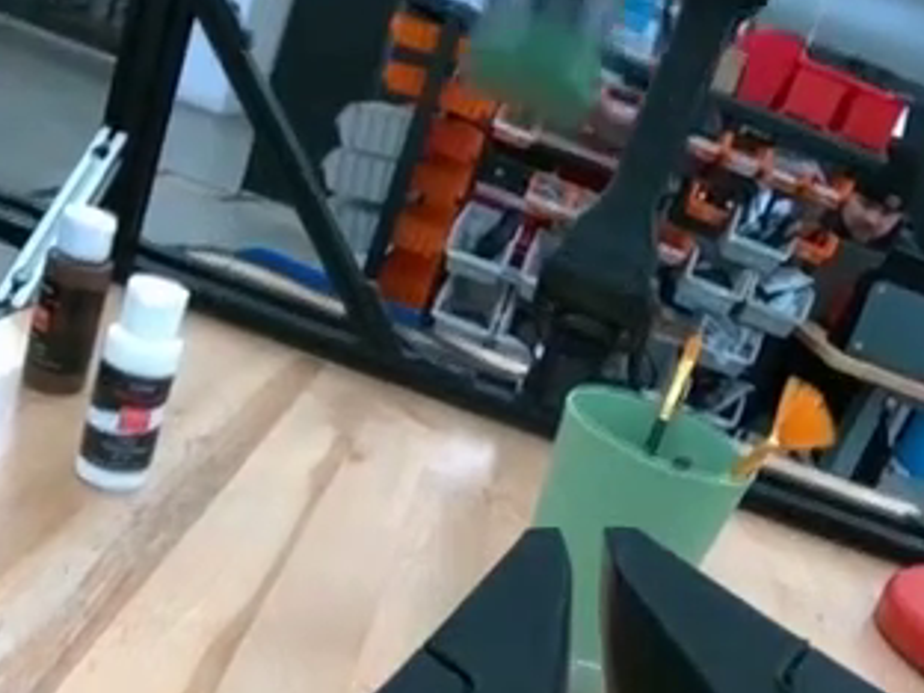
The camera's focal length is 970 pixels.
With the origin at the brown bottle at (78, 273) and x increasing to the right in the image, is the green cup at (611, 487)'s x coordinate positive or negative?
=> Positive.
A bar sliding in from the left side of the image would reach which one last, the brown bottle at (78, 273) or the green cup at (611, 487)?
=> The green cup.
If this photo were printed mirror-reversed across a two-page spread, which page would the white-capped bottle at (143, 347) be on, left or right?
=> Right.
